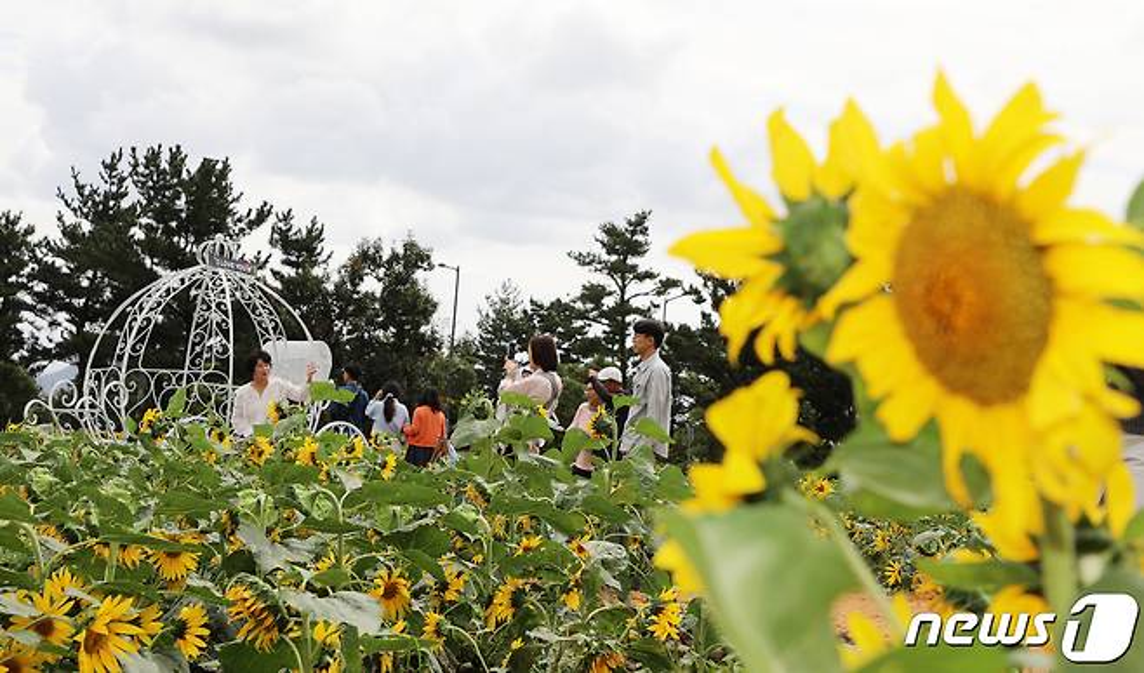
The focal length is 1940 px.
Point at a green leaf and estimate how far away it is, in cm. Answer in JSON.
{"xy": [899, 477], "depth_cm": 108.9}
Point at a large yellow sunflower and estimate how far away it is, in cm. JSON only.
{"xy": [786, 239], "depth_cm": 116.0}
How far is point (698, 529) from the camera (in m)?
0.947
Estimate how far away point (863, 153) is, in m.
1.112
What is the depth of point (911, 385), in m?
1.089
